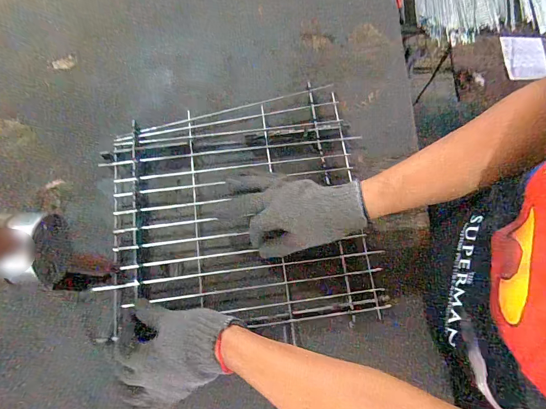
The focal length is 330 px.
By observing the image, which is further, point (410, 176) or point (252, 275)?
point (252, 275)

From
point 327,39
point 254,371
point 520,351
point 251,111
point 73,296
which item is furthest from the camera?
point 327,39

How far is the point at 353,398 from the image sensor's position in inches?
11.52

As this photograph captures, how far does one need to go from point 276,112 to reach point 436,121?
909 millimetres

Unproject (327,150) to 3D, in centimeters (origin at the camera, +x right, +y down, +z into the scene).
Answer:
(8.3, -8.3, 50.0)

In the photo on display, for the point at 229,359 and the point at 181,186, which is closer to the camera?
the point at 229,359

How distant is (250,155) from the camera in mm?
505

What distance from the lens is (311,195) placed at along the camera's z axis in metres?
0.410

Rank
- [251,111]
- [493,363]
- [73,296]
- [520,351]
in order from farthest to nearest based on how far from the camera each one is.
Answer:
[251,111], [73,296], [493,363], [520,351]

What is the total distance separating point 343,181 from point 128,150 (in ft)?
1.053

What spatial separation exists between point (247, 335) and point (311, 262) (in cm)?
14.3

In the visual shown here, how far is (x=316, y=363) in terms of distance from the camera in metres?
0.324

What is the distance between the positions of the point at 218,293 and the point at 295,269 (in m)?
0.109

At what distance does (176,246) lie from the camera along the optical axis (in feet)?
1.505

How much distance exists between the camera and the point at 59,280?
42.7cm

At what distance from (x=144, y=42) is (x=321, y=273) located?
1.545ft

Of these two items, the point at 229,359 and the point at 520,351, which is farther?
the point at 229,359

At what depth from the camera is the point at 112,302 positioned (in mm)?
435

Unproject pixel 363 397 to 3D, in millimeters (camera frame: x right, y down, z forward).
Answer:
(80, 170, 290)

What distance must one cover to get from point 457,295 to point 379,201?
0.132 metres

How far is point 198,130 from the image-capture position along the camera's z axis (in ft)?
1.678

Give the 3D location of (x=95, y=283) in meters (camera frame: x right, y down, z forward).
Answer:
(-0.237, 0.105, 0.437)

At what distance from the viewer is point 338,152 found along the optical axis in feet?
1.651
